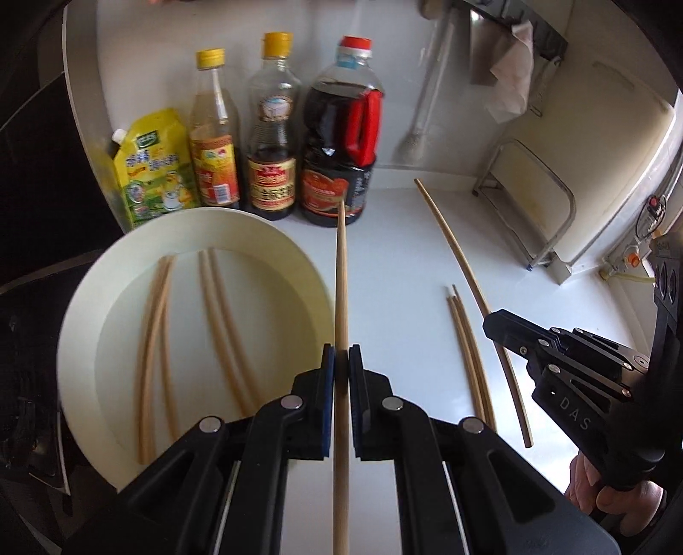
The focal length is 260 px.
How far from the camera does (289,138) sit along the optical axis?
0.27 metres

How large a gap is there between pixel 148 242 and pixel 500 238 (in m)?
0.55

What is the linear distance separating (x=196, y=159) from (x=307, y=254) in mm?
197

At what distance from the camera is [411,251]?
362mm

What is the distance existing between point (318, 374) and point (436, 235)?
1.172 feet

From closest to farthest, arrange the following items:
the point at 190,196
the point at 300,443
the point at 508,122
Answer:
the point at 300,443, the point at 190,196, the point at 508,122

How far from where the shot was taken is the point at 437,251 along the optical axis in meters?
0.37

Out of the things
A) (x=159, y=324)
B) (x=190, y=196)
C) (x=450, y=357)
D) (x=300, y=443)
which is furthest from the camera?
(x=190, y=196)

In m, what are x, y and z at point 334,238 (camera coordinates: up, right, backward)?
(0.066, -0.009, -0.356)

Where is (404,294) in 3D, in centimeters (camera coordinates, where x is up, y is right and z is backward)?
(-1.1, 7.9, -32.0)

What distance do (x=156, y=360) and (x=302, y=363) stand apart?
15.0 centimetres

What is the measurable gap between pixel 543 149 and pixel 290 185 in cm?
42.7

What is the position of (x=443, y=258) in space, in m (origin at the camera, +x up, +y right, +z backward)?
(0.040, 0.151, -0.364)

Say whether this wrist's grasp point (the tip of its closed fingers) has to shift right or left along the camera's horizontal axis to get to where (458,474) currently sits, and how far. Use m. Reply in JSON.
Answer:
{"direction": "right", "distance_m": 0.033}

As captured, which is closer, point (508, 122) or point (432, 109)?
point (432, 109)

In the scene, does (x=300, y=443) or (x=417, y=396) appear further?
(x=417, y=396)

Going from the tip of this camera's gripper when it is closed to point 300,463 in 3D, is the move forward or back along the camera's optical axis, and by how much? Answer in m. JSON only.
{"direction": "forward", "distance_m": 0.069}

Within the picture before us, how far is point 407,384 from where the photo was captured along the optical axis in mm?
257

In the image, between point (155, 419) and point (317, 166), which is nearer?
point (155, 419)

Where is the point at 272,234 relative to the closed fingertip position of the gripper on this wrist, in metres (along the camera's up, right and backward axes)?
(0.086, -0.068, -0.121)

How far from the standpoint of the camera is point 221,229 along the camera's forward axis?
0.875ft

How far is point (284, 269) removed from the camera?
27.1cm

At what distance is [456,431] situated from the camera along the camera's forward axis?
0.06 m

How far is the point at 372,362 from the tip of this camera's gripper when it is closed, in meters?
0.15

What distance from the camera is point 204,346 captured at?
0.23 metres

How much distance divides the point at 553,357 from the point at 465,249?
31.4cm

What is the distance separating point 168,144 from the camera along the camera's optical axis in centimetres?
26.2
